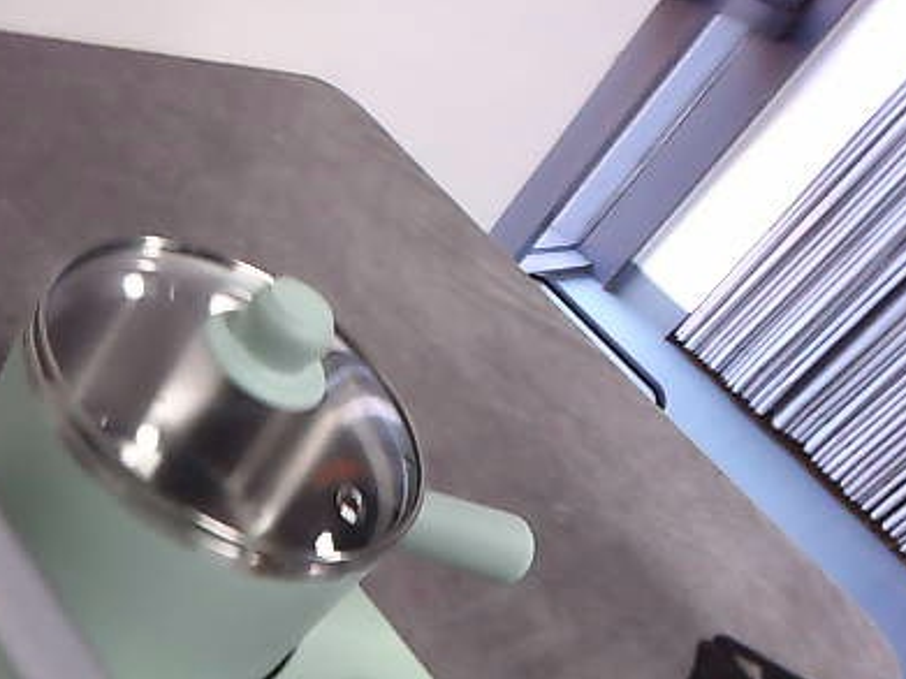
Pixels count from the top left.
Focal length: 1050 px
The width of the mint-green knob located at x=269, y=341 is 0.042 metres.
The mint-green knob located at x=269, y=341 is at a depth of 0.360 metres.
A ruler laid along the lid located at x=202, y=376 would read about 0.153 metres.
